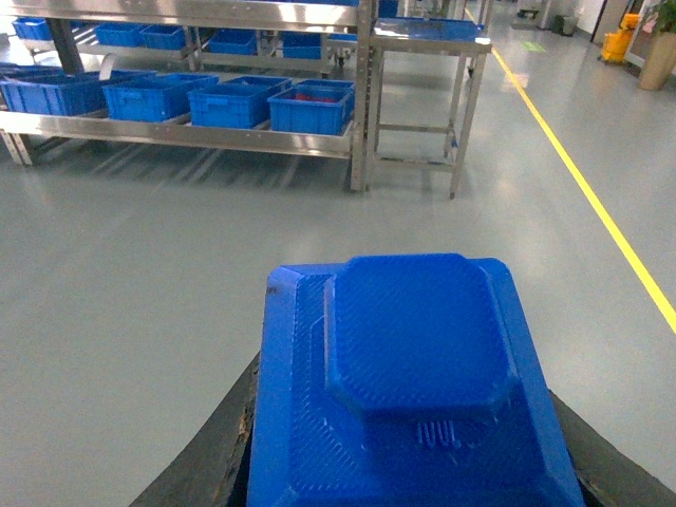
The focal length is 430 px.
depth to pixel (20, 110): 214.9cm
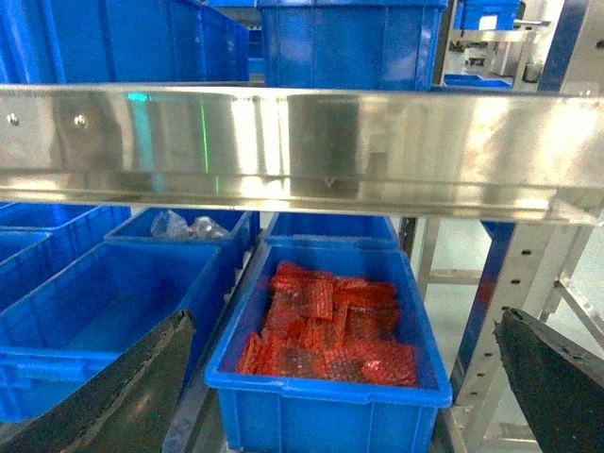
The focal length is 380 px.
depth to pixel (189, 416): 64.7cm
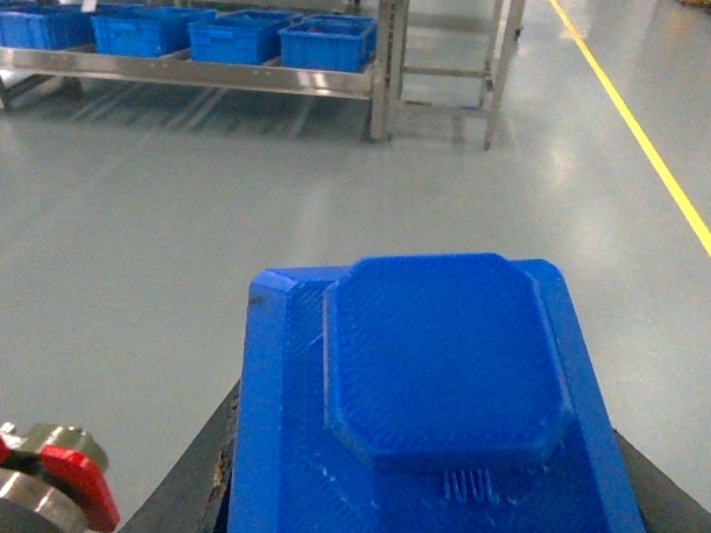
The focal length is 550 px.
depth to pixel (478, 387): 6.4cm
